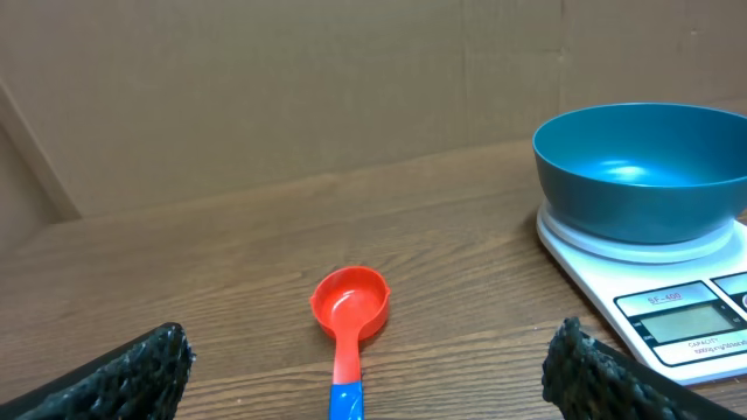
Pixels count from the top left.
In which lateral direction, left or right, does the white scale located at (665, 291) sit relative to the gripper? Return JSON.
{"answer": "right"}

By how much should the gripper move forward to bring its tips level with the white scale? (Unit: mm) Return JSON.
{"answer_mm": 147}

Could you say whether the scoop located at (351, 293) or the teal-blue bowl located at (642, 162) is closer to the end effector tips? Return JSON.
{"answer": "scoop"}

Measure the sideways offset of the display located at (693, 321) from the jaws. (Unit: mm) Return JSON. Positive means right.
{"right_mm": 213}

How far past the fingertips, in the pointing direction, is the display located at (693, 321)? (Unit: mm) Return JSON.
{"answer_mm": 122}

